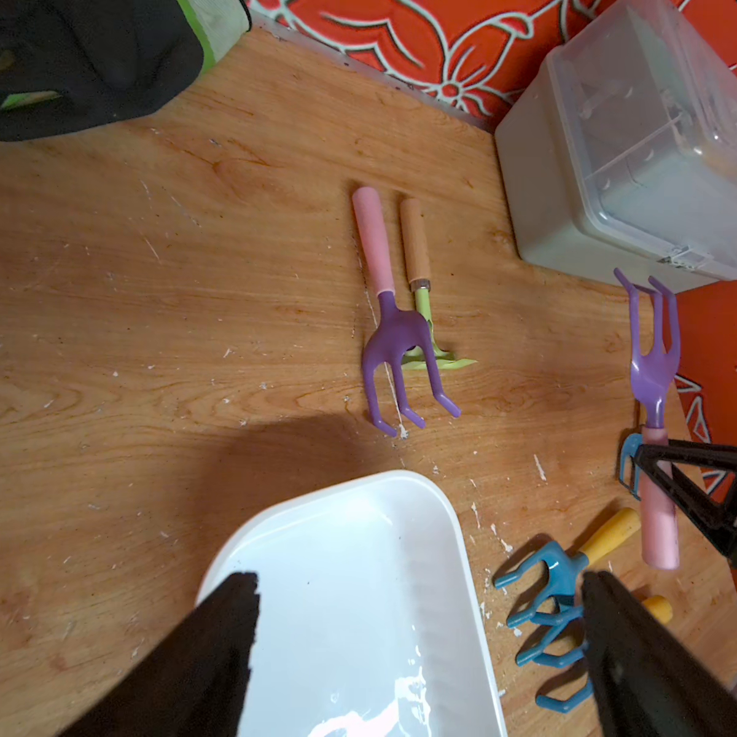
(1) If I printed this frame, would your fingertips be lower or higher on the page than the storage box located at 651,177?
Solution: lower
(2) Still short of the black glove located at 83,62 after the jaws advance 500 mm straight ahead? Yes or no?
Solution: no
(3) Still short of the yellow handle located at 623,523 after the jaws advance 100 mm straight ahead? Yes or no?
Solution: yes
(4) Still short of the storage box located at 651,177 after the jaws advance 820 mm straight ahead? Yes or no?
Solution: no
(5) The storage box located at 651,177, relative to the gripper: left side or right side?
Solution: right
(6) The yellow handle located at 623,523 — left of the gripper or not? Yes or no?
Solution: no
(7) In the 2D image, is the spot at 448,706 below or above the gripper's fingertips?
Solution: below
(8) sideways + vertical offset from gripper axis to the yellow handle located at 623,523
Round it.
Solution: right 0.23 m; down 0.27 m
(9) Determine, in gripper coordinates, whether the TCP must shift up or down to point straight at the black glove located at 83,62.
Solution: up
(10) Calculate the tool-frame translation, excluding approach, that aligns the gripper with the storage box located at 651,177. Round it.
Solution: right 0.23 m; up 0.05 m
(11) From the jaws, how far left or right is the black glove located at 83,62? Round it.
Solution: left 0.22 m
